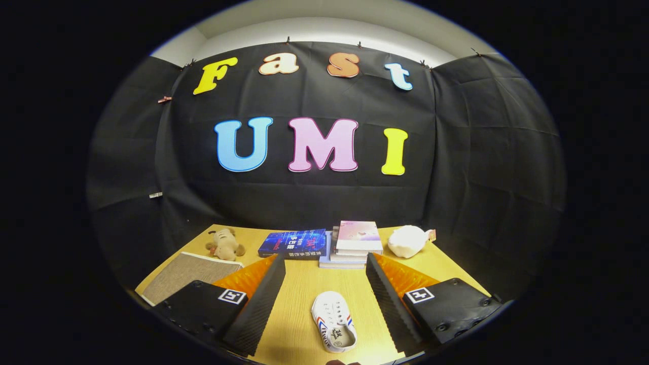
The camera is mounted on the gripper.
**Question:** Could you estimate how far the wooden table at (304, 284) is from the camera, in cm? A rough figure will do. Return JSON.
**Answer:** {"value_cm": 45}

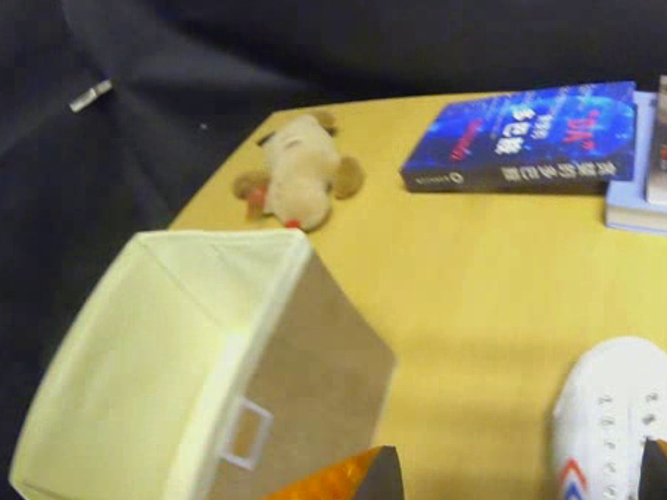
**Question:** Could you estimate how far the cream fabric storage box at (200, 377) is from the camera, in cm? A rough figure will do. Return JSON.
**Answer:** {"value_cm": 48}

